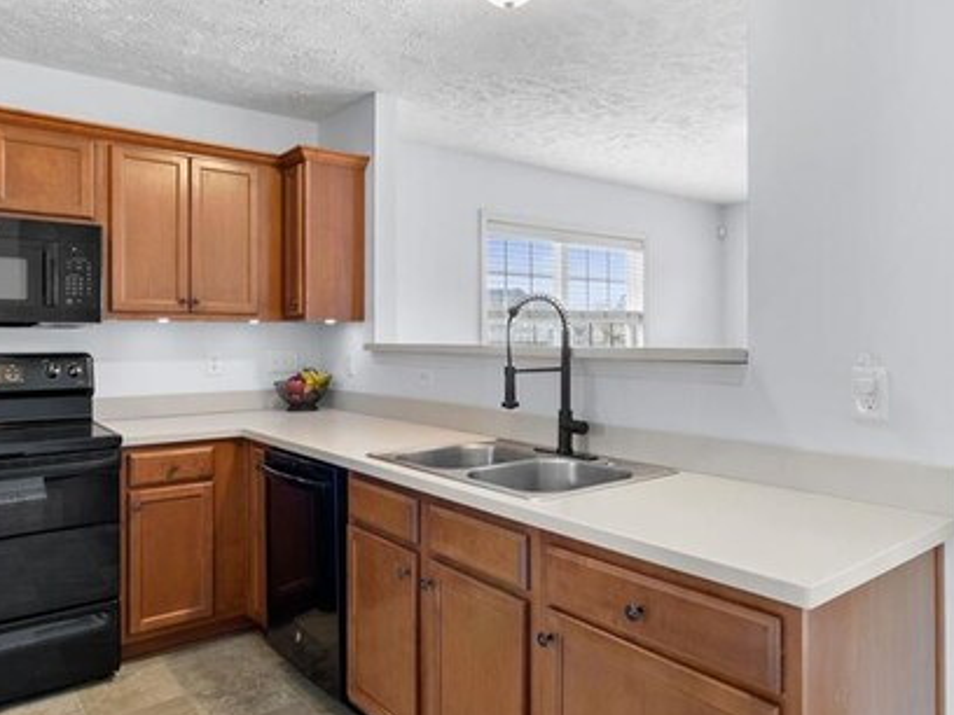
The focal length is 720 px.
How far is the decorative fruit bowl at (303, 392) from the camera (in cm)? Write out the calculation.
Edge pixels: (274, 387), (332, 387)
True size: about 29.4 cm
Apparent size = 332 - 274 = 58 px
Distance = focal length * true size / apparent size = 720 * 29.4 / 58 = 365.0 cm
